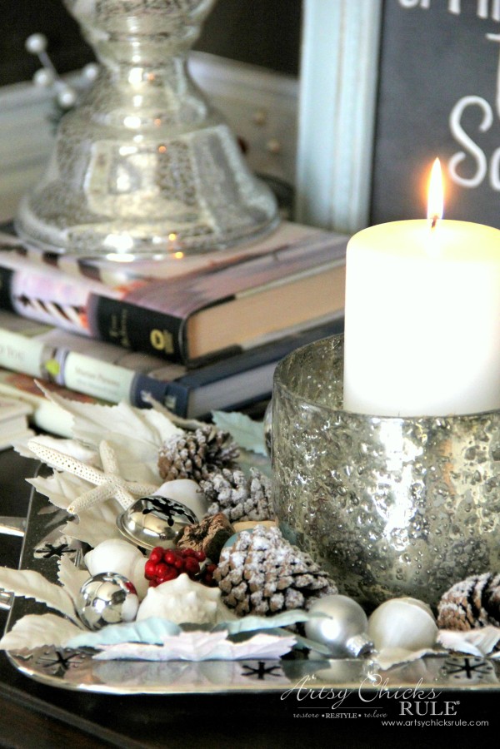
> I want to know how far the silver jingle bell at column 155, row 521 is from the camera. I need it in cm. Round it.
77
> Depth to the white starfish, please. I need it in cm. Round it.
82
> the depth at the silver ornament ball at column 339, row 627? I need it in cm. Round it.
69
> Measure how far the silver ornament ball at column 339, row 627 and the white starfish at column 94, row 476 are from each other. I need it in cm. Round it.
19
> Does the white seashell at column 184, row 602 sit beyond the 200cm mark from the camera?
No.
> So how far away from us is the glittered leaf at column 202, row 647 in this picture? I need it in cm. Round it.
67
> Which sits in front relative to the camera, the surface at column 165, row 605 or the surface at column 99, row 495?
surface at column 165, row 605
